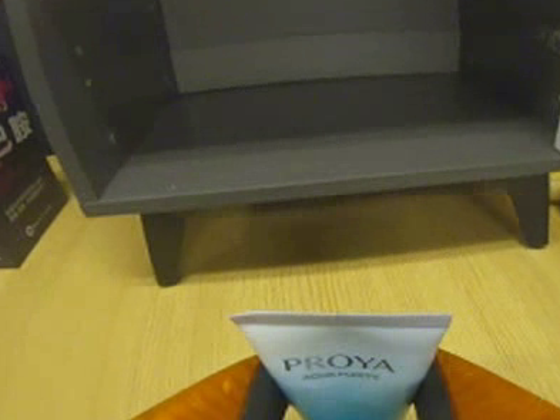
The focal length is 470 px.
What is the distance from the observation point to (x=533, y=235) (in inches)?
15.19

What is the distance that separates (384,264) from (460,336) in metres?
0.113

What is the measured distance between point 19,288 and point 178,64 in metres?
0.374

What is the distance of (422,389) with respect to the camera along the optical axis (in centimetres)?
12.4

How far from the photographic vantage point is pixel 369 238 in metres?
0.446

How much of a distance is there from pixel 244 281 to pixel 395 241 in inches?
5.89

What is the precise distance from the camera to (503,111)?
0.432 metres

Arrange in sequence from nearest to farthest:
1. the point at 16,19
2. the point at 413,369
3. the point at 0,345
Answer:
the point at 413,369 < the point at 16,19 < the point at 0,345

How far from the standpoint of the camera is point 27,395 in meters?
0.330

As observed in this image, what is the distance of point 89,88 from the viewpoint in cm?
35.7

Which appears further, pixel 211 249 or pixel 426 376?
pixel 211 249

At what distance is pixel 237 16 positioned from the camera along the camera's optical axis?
54.5cm

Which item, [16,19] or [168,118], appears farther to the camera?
[168,118]

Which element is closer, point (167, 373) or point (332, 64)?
point (167, 373)

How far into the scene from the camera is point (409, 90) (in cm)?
50.5

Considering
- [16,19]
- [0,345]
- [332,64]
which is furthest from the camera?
[332,64]

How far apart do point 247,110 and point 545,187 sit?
0.318 m

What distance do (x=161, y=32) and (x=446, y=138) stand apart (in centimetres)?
37.4

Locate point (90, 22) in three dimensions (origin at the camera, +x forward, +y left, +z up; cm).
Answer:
(34.6, 16.8, 18.0)

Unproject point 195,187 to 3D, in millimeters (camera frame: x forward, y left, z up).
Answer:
(370, 68, 21)

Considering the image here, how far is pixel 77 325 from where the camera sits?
0.403m

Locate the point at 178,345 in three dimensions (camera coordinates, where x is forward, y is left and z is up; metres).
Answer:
(0.366, 0.086, -0.127)

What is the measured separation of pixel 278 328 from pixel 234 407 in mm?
28
